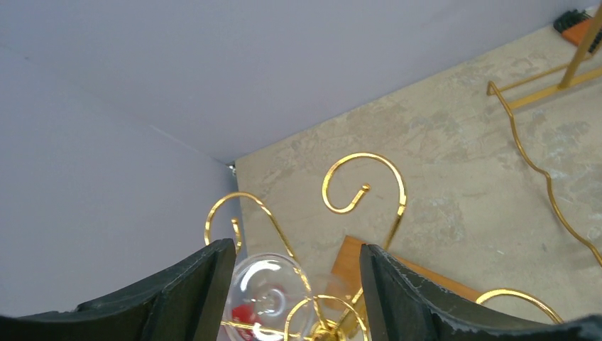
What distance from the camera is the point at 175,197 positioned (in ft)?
1.687

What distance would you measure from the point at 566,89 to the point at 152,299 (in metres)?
0.591

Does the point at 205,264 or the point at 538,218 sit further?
the point at 538,218

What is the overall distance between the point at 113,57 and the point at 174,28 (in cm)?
9.3

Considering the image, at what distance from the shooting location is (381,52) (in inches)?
18.89

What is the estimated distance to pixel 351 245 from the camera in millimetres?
497

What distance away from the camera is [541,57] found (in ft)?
1.580

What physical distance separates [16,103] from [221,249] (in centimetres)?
37.3

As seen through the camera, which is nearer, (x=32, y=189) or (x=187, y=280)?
(x=187, y=280)

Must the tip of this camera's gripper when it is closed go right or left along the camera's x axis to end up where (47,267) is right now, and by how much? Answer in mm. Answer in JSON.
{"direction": "left", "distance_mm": 261}

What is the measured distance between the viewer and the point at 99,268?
363 millimetres

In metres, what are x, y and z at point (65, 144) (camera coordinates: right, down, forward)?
(-0.298, -0.036, 0.374)

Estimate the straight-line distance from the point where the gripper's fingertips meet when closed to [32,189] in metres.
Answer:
0.338

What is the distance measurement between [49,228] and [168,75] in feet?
0.796

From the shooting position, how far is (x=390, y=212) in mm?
506

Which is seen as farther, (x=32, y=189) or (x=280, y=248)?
(x=280, y=248)

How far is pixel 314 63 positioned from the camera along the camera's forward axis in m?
0.474

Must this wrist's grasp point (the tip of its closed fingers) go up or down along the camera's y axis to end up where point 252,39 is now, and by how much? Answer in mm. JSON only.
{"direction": "up", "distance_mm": 207}

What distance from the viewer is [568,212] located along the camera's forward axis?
1.357 feet

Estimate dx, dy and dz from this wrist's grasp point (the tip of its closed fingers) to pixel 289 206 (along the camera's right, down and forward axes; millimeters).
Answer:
(-22, 38, 434)

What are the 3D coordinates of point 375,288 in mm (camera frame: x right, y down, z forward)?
(25, 41, 109)

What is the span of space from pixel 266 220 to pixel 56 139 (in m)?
0.347

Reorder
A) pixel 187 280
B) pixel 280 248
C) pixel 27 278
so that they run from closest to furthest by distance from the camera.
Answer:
pixel 187 280 < pixel 27 278 < pixel 280 248

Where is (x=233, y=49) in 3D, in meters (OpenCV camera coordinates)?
(-0.100, -0.172, 0.422)

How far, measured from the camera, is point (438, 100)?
528 mm

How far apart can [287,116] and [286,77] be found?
0.328 feet

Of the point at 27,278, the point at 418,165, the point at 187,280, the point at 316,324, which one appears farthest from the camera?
the point at 418,165
